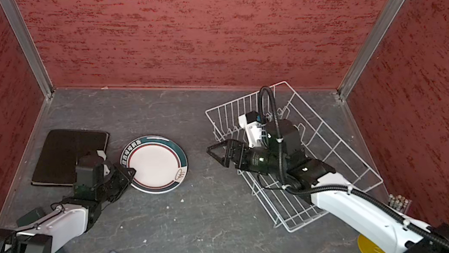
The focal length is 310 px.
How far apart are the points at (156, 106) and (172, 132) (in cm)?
14.3
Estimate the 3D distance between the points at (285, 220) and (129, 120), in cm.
62.4
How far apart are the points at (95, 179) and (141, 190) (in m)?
0.176
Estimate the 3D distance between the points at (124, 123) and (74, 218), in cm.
56.4
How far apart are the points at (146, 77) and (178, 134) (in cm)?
28.8
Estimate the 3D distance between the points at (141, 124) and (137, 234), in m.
0.407
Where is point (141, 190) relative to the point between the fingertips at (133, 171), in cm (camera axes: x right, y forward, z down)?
3.2, -5.9, 4.4
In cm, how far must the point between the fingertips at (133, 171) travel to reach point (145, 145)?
9.8
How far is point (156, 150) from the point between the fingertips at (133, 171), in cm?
10.1
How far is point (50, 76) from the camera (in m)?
1.234
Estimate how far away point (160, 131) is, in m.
1.117
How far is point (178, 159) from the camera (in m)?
0.972
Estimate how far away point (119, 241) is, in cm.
86.6
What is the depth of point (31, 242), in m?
0.456
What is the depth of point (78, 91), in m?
1.246
